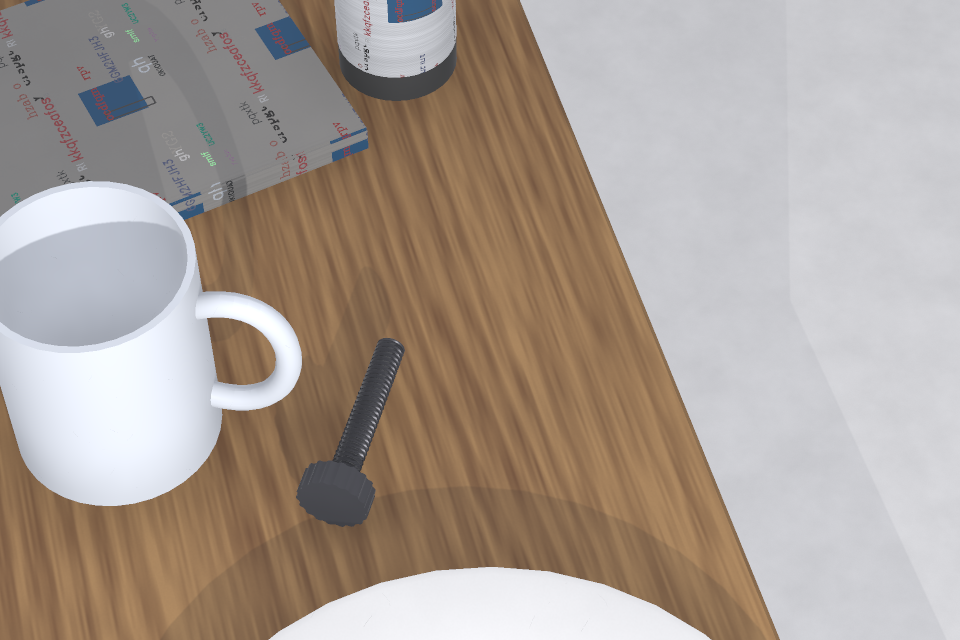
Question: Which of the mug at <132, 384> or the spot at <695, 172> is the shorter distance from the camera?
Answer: the mug at <132, 384>

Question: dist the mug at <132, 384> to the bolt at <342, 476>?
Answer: roughly 88 millimetres

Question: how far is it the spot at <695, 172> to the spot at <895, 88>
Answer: roughly 240 millimetres

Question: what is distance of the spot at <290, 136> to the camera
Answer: roughly 967 millimetres

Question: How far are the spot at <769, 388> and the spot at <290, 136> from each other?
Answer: roughly 1122 millimetres

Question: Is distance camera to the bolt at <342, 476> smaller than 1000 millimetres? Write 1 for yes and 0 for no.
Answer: 1

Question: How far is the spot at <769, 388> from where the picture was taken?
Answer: roughly 2023 millimetres

